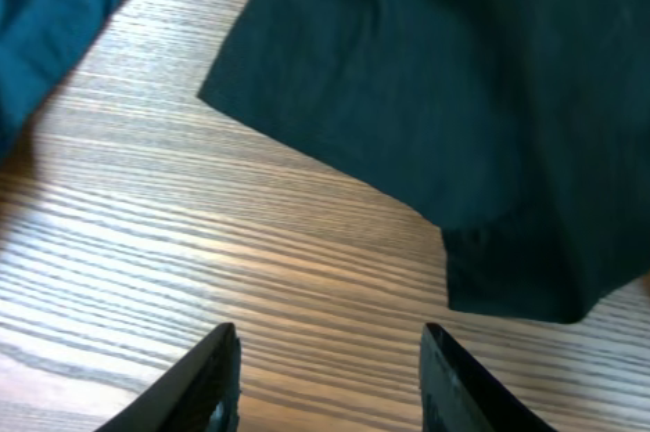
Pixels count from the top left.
- how do i move the hand so it points straight at the dark cloth at pixel x=524, y=76, left/right and up/down
(in centimeters) Digits only. Count right and down as positive.
= (10.2, -2.0)
- In the approach direction, what's the distance between the fingertips and the dark cloth at pixel x=524, y=76? (in centimeters) Digits only.
= 17.0
